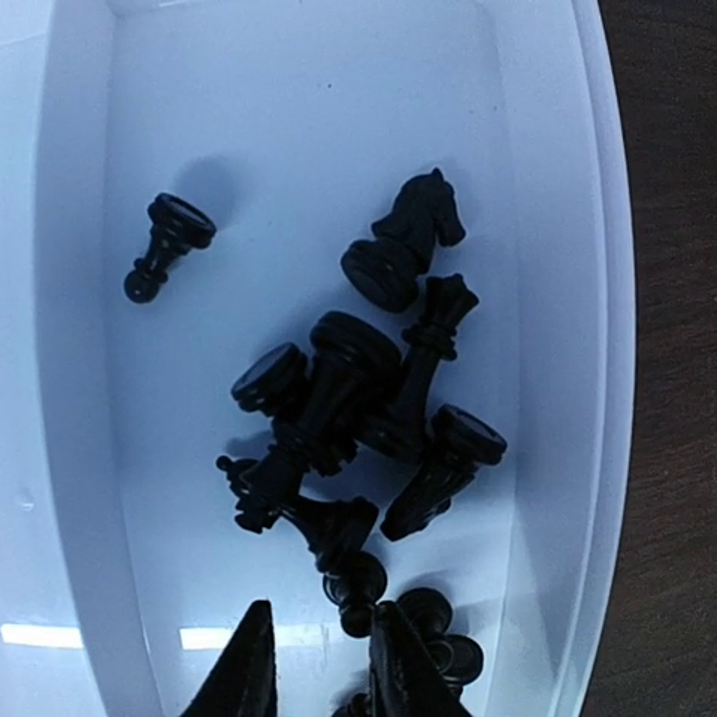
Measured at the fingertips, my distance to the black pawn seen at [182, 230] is 8.7 centimeters.
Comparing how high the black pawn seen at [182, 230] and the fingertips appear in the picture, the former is higher.
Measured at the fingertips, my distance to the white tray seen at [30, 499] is 8.3 centimeters.
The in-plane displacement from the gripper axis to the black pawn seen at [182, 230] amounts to 3.0 centimeters left and 7.0 centimeters up.
